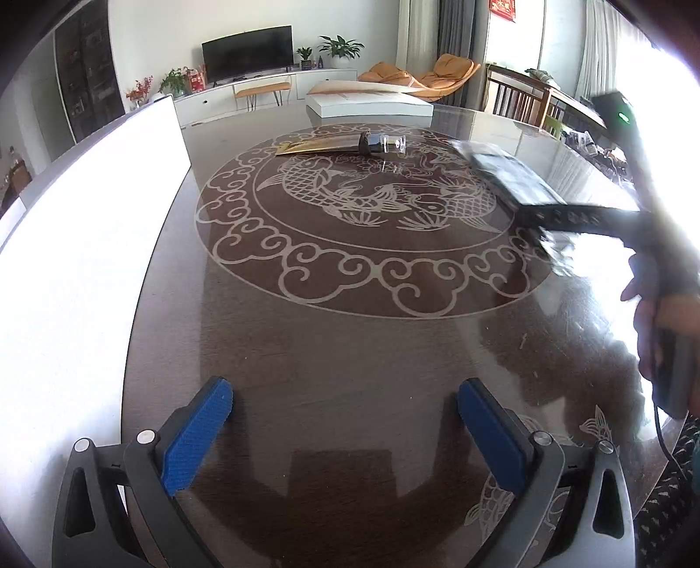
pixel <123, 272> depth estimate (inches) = 4.9
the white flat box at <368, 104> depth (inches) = 13.9
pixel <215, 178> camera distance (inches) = 9.3
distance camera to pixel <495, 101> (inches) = 61.6
